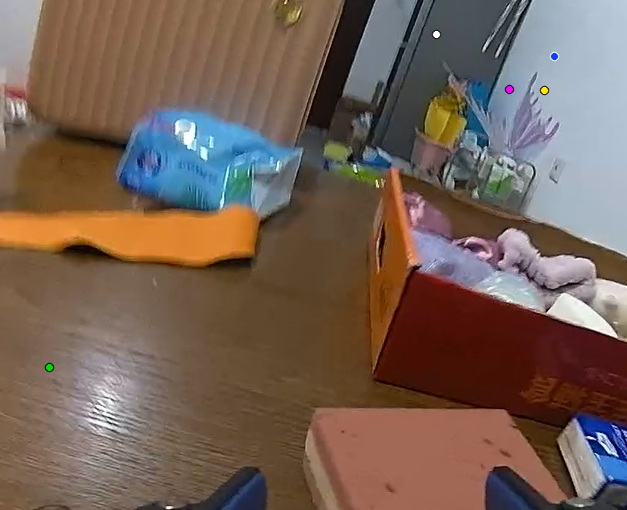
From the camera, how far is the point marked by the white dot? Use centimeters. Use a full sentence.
The point marked by the white dot appears at a camera distance of 285 cm.
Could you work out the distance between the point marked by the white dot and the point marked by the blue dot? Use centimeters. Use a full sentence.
The distance from the point marked by the white dot to the point marked by the blue dot is 82 cm.
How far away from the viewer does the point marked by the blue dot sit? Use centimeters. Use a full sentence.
The depth of the point marked by the blue dot is 220 cm.
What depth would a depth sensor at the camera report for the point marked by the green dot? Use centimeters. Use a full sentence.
The camera sees the point marked by the green dot at a depth of 24 cm.
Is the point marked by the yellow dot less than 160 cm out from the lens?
no
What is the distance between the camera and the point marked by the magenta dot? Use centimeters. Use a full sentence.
The point marked by the magenta dot lies at roughly 264 cm from the camera.
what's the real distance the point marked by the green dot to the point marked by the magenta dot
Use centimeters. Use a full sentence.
The Euclidean distance from the point marked by the green dot to the point marked by the magenta dot measures 280 cm.
